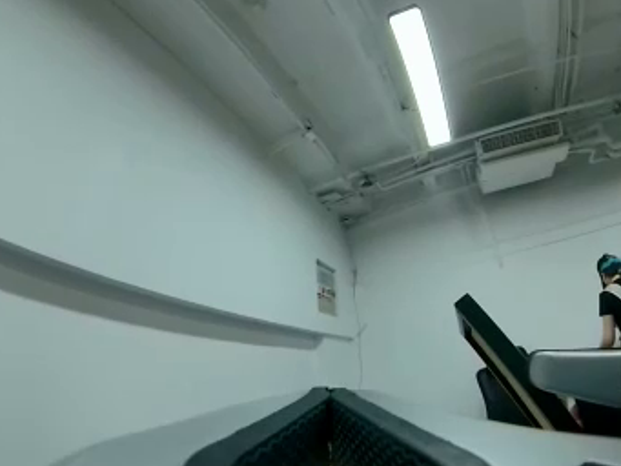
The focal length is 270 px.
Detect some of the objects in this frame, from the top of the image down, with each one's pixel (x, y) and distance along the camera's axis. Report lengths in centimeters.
1. ceiling light: [408, 26]; 127.2 cm
2. white air conditioner: [530, 153]; 226.6 cm

